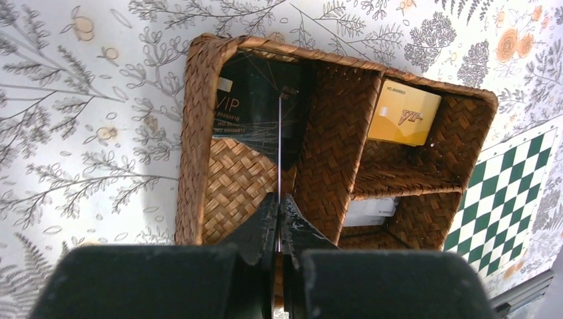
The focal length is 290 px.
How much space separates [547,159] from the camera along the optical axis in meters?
0.51

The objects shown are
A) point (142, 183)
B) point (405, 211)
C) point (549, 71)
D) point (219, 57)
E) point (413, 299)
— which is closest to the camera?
point (413, 299)

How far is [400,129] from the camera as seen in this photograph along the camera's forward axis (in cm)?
28.4

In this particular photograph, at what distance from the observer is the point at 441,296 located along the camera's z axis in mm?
30

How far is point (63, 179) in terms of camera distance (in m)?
0.20

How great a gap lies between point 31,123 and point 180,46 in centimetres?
10.7

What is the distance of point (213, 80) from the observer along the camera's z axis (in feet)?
0.46

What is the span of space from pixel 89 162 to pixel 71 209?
39mm

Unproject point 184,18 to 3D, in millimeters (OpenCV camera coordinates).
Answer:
(-68, -100, 196)

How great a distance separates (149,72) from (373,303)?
0.21m

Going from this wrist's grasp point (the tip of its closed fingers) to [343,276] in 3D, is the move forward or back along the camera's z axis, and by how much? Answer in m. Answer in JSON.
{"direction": "back", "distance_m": 0.118}

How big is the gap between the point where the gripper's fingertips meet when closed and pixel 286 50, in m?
0.08

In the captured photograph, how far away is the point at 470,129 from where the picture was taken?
0.28 metres

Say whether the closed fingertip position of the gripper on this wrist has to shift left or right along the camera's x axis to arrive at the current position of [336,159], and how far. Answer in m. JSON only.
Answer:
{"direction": "right", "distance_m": 0.043}

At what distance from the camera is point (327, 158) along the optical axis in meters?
0.23

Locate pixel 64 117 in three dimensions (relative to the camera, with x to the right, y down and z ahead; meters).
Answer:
(-0.144, -0.029, 0.186)

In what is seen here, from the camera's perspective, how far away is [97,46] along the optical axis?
181 millimetres

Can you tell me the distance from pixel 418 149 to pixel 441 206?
6.8cm

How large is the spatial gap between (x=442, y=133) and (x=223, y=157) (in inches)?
9.00

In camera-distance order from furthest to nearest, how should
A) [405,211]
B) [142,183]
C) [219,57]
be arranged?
[405,211] → [142,183] → [219,57]

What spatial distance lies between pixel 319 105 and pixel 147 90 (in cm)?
13.4

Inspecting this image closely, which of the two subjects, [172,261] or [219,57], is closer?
[172,261]

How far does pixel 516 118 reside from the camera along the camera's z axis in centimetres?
42.2

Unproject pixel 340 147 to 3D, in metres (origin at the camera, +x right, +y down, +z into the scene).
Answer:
(0.044, -0.011, 0.218)

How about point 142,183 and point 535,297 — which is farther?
point 535,297

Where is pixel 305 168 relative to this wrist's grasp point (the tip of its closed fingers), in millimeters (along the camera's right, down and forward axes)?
(22, -13, 109)
